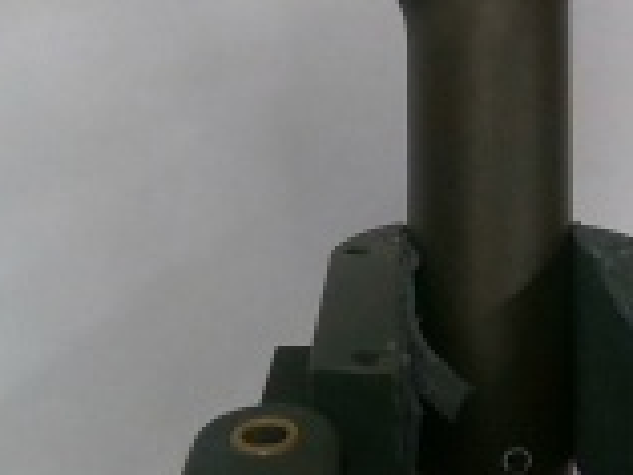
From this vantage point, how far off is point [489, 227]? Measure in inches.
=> 3.2
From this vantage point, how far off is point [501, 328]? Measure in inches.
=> 3.3
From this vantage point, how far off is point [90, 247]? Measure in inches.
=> 6.7
